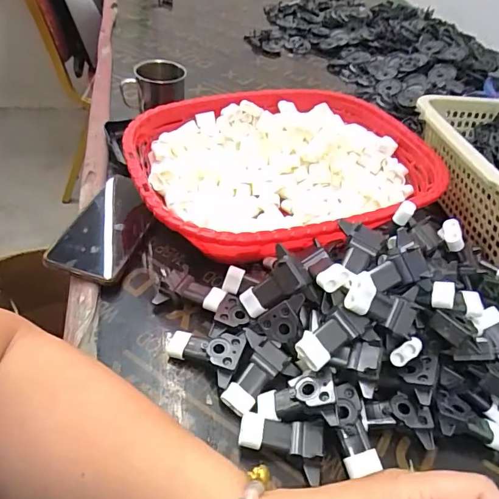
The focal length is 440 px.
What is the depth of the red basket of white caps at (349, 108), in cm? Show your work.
Endpoints: (140, 197), (420, 137)
True size ≈ 34.4 cm
Size in pixels = √((420 − 140)² + (197 − 137)²) = 286 px
Distance = focal length × true size / size in pixels = 440 × 34.4 / 286 = 52.9 cm
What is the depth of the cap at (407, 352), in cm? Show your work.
Endpoints: (391, 363), (421, 341)
True size ≈ 3.1 cm
Size in pixels = √((421 − 391)² + (363 − 341)²) = 37 px
Distance = focal length × true size / size in pixels = 440 × 3.1 / 37 = 36.9 cm
